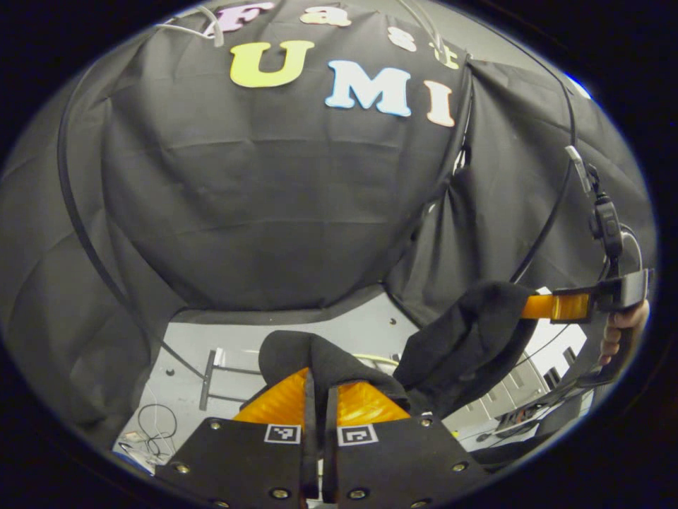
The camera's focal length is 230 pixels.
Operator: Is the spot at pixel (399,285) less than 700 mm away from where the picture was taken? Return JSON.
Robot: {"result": false}
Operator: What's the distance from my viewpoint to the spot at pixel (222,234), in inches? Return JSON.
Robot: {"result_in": 27}
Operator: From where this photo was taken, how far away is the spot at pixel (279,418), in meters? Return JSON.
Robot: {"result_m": 0.07}
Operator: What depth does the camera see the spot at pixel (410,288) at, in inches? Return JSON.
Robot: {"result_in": 44}
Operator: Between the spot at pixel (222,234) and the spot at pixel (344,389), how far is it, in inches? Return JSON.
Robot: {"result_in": 28}
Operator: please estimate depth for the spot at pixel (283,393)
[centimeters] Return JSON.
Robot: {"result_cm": 9}
